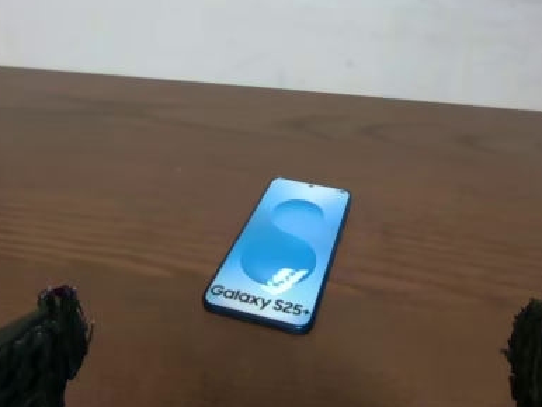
[request] how far till the fingertips are even with the phone at pixel 267,285
Answer in centimeters.
[reply] It's 17.3 cm.
[request] quick check: the phone at pixel 267,285 left or right of the tool tip
[reply] I'm going with left.
